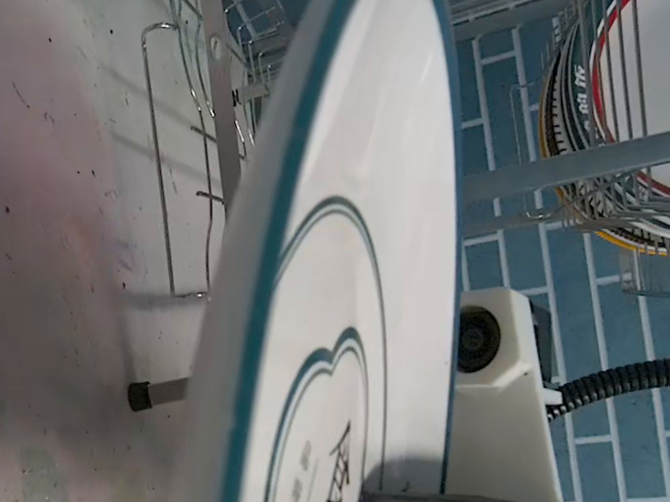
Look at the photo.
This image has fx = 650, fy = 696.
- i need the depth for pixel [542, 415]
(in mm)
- 218 mm.
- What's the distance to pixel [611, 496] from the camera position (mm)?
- 715 mm.
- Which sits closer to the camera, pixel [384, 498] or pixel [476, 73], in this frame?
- Pixel [384, 498].
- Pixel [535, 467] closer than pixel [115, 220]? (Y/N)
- Y.
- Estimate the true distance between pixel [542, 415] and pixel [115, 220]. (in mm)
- 251 mm.
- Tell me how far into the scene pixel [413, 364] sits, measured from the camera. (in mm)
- 185 mm.
